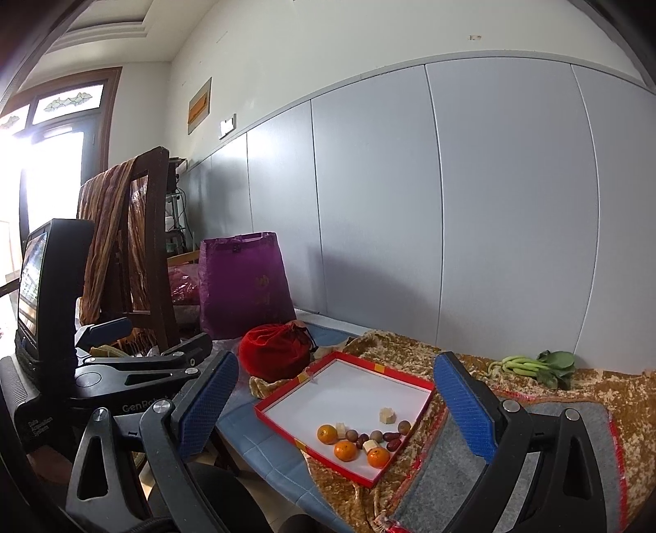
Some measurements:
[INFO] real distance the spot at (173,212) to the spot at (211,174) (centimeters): 32.2
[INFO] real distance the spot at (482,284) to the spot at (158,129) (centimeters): 285.0
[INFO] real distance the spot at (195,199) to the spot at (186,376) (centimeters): 160.3
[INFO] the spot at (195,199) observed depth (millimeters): 1374
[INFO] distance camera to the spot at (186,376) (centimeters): 11.2
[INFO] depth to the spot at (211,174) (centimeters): 116.4
